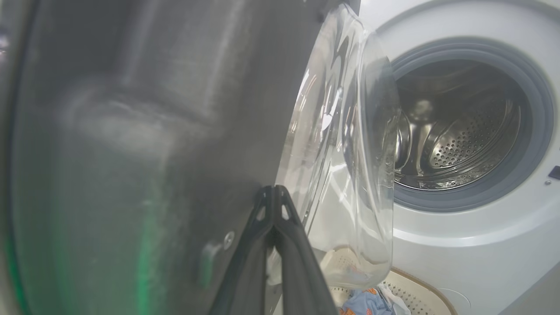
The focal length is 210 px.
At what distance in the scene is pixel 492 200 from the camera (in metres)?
0.41

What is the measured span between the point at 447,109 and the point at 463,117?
0.174 feet

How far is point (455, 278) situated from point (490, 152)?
16.83 inches

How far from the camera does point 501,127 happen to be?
2.042 ft

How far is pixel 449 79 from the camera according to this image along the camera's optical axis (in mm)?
619

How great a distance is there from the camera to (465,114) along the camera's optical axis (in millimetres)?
648

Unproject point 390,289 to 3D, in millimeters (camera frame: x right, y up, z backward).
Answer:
(276, -303, -532)

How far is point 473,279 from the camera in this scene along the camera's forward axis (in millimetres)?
465

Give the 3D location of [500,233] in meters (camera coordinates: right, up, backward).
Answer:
(0.443, -0.128, -0.412)

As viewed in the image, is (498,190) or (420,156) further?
(420,156)

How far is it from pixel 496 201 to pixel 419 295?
27.9 centimetres

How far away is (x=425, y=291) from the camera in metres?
0.50

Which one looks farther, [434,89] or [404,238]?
[434,89]

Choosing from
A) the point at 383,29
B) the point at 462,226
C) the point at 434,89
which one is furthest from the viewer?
the point at 434,89

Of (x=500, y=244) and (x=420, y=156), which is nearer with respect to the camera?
(x=500, y=244)

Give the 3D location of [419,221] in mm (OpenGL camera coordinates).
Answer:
(320, -120, -489)

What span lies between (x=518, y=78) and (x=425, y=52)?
0.479ft

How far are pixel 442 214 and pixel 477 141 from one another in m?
0.39

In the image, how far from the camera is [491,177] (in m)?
0.40

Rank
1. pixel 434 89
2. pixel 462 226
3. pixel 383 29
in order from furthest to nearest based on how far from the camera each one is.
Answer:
pixel 434 89 → pixel 462 226 → pixel 383 29

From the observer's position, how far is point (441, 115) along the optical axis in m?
0.67

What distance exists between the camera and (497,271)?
0.43 m

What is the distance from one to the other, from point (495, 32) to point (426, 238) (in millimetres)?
415
